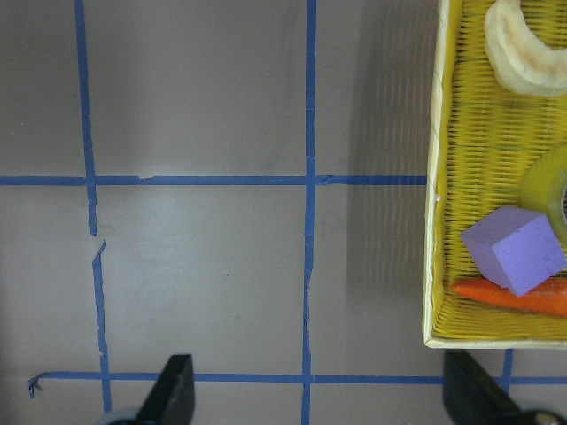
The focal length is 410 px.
depth from camera for the spot at (209, 31)

42.6 centimeters

Guess how far the spot at (31, 304) is from the lens.

48.4 centimeters

How far back from the lens is the spot at (191, 234)?

46.4 centimeters

How far back from the lens is the spot at (265, 73)?

43.2 centimeters

Give the depth of the spot at (174, 269) relative to the camera.

47.2 centimeters

Estimate, in the real 3D scene, the distance from the spot at (31, 304) to the spot at (209, 31).

37.5 centimeters

